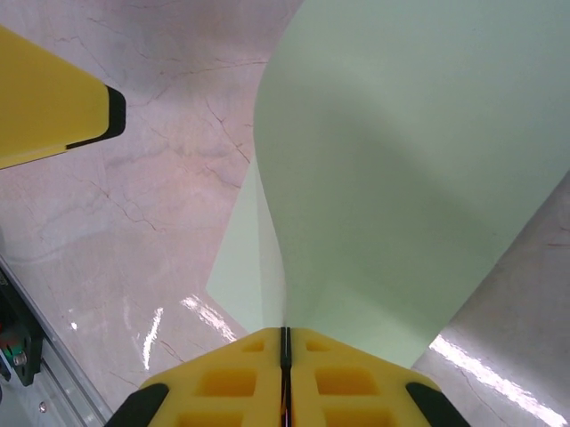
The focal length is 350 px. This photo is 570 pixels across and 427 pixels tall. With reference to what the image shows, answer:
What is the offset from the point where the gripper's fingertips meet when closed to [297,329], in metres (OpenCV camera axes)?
(0.003, -0.006, -0.006)

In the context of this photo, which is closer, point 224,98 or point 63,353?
point 224,98

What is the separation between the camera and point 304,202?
0.134m

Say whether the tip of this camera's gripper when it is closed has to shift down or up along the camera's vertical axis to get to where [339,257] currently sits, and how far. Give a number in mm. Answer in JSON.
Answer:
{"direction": "up", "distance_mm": 19}

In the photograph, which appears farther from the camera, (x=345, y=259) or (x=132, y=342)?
(x=132, y=342)

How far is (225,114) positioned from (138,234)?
0.096 meters

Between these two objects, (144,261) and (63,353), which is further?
(63,353)

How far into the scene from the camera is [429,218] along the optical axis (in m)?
0.108

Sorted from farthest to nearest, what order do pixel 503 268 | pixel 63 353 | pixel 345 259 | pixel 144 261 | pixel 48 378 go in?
pixel 48 378 > pixel 63 353 > pixel 144 261 > pixel 345 259 > pixel 503 268

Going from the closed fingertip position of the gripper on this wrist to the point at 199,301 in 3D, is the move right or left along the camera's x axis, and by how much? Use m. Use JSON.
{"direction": "left", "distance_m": 0.043}

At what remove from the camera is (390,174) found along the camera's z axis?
0.113m

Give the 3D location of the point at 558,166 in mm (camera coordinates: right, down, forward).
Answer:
(70, -12, 88)

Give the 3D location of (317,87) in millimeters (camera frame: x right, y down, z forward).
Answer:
(13, -46, 125)

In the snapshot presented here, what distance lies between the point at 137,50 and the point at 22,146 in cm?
12.7

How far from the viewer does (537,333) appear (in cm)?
9.4

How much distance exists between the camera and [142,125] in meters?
0.191

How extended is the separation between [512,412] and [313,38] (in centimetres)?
13.4

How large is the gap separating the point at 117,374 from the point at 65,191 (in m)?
0.136

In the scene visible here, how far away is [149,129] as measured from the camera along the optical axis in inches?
7.36

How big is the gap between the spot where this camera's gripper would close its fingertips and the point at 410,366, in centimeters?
5.0

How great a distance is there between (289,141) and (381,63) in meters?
0.042

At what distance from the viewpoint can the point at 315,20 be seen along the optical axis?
12.3cm

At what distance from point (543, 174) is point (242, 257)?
11.2 cm

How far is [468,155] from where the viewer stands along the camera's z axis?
0.099 meters

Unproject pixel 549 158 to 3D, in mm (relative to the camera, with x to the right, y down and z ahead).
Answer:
(69, -14, 88)

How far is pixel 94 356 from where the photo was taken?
25.8cm

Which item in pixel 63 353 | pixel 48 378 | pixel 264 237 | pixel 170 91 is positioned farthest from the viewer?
pixel 48 378
